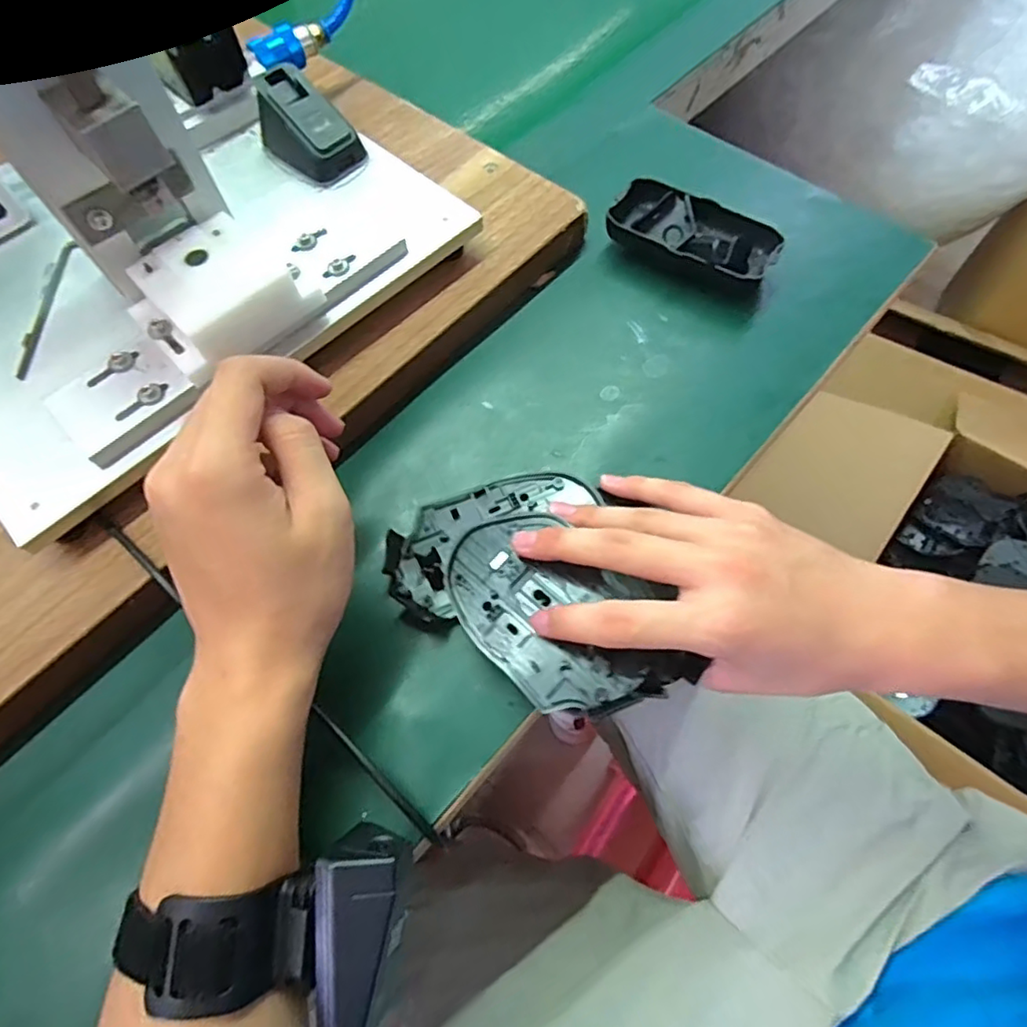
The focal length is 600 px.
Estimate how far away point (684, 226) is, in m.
0.386
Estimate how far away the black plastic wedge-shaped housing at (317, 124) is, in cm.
37.6
